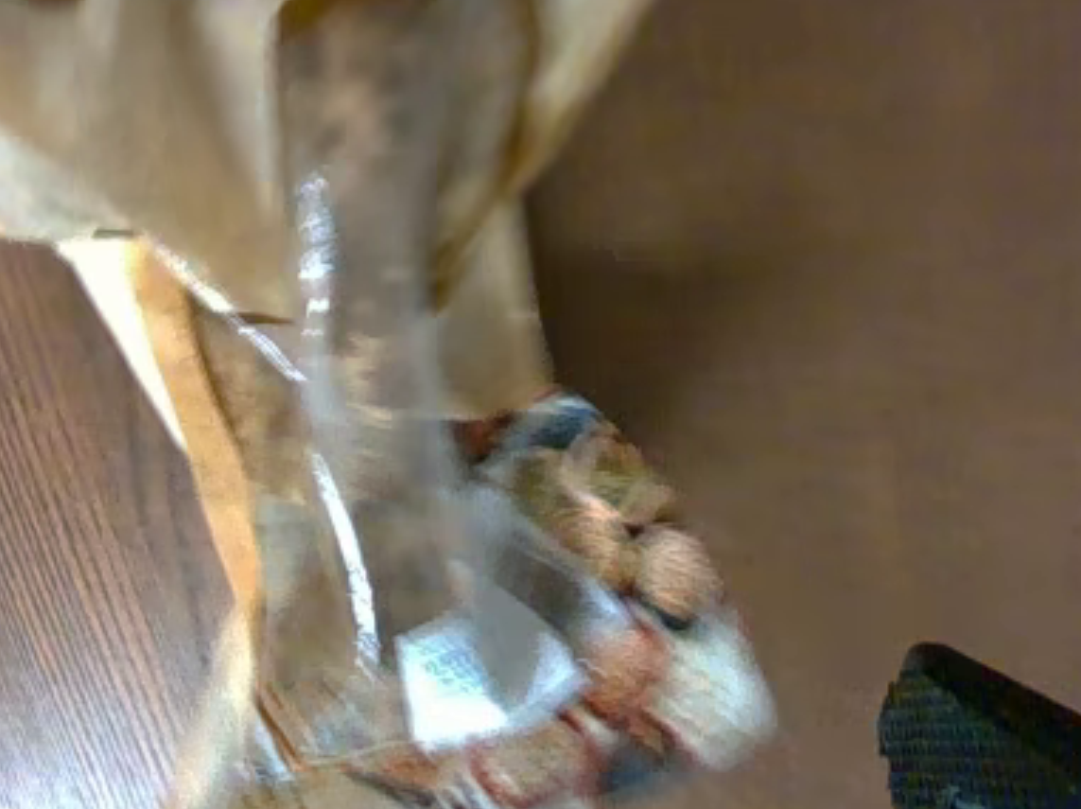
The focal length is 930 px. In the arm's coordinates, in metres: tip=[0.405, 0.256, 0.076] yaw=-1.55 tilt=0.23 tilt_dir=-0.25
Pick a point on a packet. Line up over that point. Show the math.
Packet: pixel (384, 435)
Spot straight below the gripper: (415, 513)
Error right in the image ≈ -0.006 m
Error up in the image ≈ 0.012 m
Image right, in the arm's axes = (cos(yaw), sin(yaw)) = (cos(-1.55), sin(-1.55)) = (0.021, -1.000)
Image up, in the arm's axes = (-sin(yaw), cos(yaw)) = (1.000, 0.021)
Move = error right × image right + error up × image up = -0.006 × (0.021, -1.000) + 0.012 × (1.000, 0.021) = (0.012, 0.006) m
Target = tip + move = (0.405, 0.256) + (0.012, 0.006) = (0.417, 0.262) m
Distance to move = √(0.012² + 0.006²) = 0.013 m
Lined up before moving (within 0.02 m)? 0.013 < 0.02, so yes
